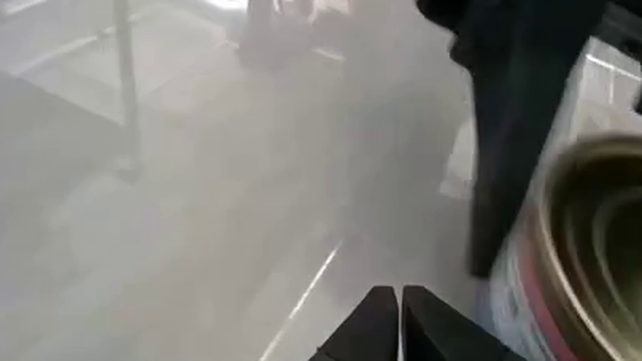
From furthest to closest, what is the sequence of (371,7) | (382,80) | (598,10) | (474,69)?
(371,7)
(382,80)
(474,69)
(598,10)

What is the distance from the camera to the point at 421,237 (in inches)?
6.36

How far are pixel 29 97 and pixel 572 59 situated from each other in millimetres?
166

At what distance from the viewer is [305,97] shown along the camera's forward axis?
0.204 meters

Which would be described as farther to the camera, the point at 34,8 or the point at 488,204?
the point at 34,8

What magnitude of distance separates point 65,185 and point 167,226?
3.2 centimetres

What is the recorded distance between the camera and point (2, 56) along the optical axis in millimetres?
189

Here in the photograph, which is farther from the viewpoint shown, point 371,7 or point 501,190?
point 371,7

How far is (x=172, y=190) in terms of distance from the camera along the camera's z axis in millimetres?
160

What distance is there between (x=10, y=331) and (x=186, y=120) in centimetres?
8.9

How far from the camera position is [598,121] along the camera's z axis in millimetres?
224

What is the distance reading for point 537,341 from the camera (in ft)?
0.313

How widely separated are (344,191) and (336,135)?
0.028 m

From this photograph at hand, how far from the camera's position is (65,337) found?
12.0 centimetres

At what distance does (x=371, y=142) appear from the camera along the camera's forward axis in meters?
0.191

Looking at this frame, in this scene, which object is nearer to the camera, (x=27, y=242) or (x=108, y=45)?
(x=27, y=242)

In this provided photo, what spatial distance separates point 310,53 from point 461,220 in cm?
10.2

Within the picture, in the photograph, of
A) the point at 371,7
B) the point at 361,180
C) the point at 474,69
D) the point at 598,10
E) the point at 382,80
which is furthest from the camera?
the point at 371,7

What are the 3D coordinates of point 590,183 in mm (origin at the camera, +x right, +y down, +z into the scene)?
(62, 1, 114)

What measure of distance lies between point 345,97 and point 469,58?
0.235 feet

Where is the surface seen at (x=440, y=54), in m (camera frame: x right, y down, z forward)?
(0.057, -0.059, 0.244)

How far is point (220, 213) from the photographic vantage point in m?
0.157

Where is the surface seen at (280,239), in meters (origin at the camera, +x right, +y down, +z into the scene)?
(-0.012, 0.018, 0.153)
